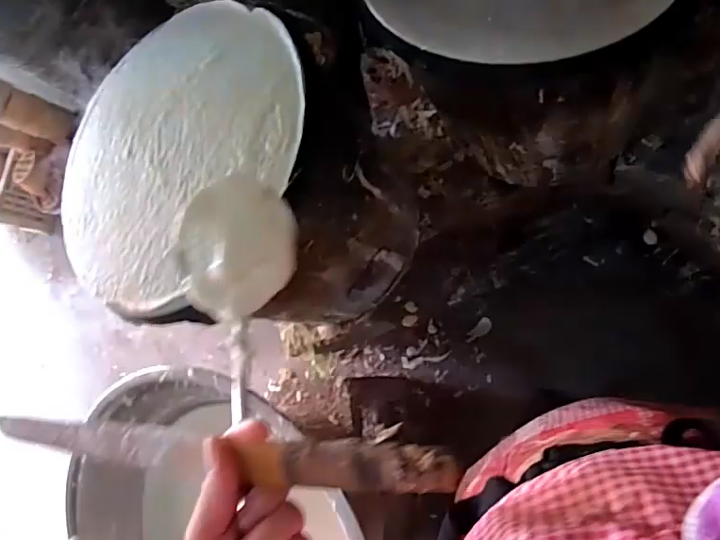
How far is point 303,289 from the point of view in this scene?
2.676 ft

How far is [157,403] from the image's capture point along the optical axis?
2.626ft

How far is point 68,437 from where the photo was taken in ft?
1.284

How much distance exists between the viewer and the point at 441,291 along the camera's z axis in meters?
1.380

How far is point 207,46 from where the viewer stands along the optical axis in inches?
26.37

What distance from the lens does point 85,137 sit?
73.9 centimetres

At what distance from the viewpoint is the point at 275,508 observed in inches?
12.47
